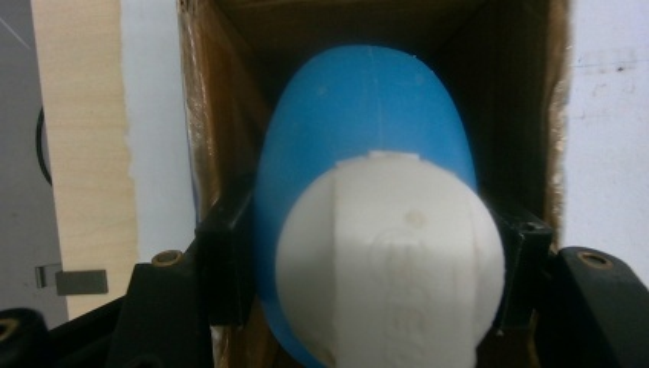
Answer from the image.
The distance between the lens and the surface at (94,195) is 0.278 m.
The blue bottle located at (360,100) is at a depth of 0.074 m.
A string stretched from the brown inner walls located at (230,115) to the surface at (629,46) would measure 0.293 m.
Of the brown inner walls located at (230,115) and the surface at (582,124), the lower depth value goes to the brown inner walls located at (230,115).
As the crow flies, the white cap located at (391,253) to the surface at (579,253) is 0.045 m.
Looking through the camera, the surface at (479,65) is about 0.122 m away.
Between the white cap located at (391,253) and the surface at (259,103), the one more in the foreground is the white cap located at (391,253).
